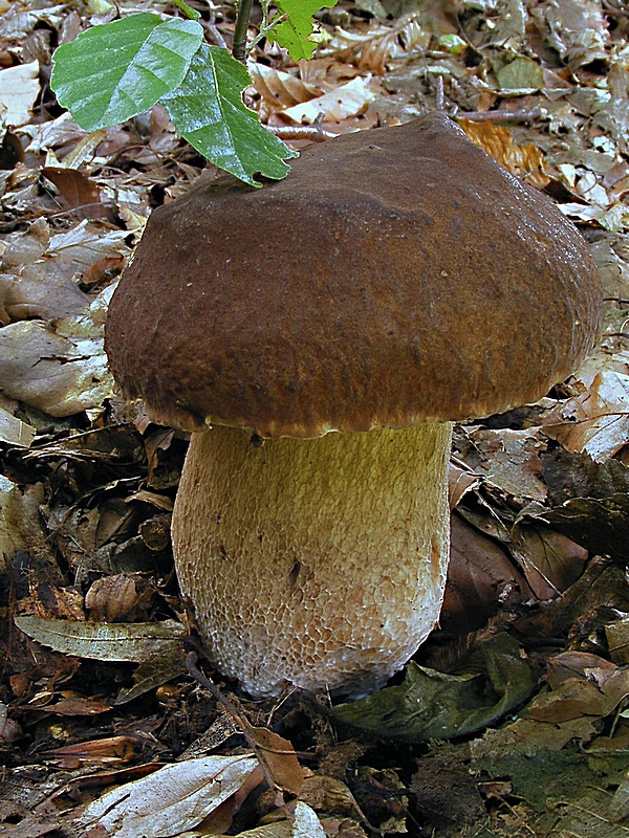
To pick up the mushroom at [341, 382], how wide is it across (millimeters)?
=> 143 millimeters
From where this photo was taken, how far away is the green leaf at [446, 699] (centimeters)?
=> 31.7 centimeters
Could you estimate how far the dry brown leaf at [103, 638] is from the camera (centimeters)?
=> 32.5 centimeters
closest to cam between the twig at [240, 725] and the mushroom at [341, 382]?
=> the mushroom
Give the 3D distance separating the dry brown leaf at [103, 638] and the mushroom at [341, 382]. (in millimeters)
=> 123 millimeters
